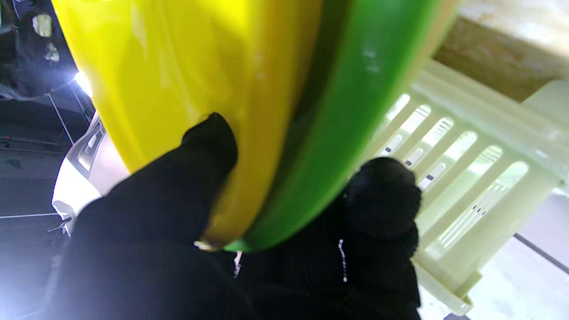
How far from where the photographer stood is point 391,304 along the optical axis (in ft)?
0.279

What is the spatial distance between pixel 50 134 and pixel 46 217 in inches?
45.17

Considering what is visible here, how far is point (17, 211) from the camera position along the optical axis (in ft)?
7.395

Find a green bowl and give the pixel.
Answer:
(337, 111)

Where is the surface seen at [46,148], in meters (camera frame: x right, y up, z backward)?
(-2.619, 0.203, -2.808)

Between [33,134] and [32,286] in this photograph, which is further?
[33,134]

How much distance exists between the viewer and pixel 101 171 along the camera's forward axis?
3.340 feet

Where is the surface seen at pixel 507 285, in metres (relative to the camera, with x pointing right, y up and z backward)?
(0.414, -0.209, -0.415)

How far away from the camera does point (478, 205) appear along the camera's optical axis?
0.644 ft

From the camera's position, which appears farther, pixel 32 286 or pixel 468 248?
pixel 32 286

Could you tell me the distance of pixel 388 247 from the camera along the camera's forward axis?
0.088 meters

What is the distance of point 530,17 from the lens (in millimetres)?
156

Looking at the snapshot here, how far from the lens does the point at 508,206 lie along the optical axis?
0.192 meters

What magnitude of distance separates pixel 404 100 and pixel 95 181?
3.937ft

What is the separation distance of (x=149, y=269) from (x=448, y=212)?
0.231 metres

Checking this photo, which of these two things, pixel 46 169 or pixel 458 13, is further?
pixel 46 169

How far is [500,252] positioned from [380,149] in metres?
0.397

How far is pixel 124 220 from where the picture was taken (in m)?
0.061

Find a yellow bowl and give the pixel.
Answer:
[178,67]
